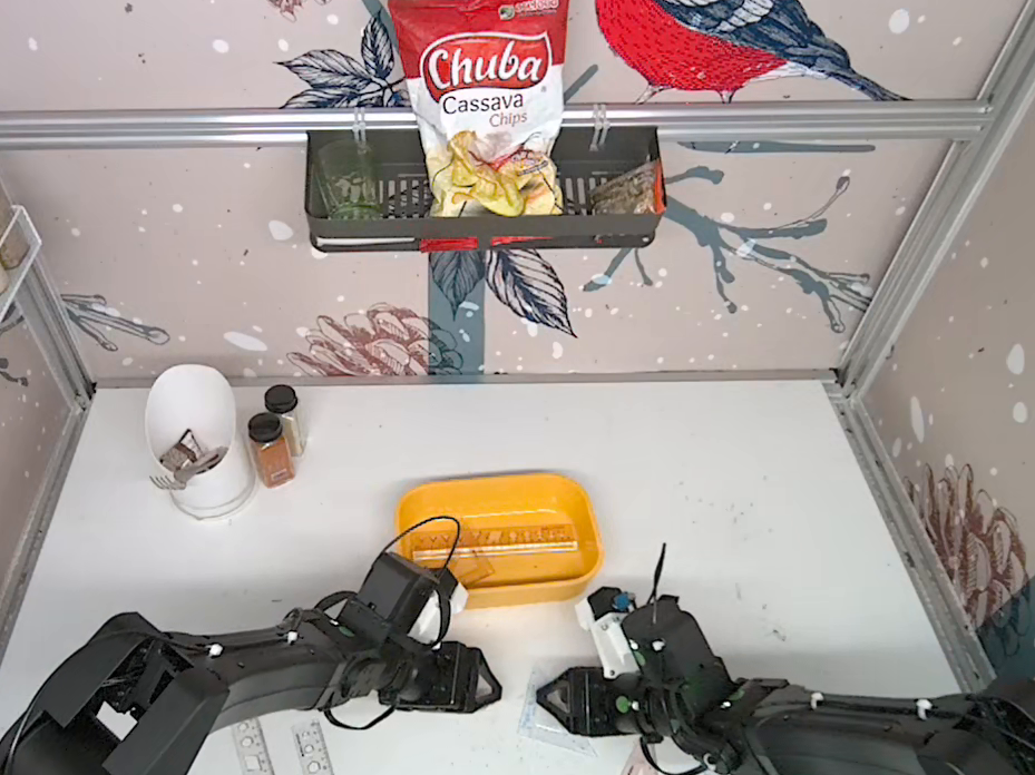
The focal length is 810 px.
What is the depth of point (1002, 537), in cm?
95.9
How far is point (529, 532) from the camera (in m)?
1.051
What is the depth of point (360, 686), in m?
0.702
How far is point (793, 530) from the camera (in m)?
1.054
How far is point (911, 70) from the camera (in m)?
0.914
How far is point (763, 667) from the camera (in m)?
0.961
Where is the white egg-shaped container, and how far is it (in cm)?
(192, 412), 102.4 cm
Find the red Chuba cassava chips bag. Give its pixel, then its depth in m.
(485, 69), 0.820 m
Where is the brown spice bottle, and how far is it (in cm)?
(275, 453), 106.0 cm
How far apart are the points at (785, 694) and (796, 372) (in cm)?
74.9
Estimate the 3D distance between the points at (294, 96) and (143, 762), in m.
0.775
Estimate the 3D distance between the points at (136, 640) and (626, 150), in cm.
77.0
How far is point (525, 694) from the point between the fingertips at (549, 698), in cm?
3.2
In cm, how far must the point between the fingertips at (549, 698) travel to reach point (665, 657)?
21.4
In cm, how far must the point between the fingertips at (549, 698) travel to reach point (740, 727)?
28.3
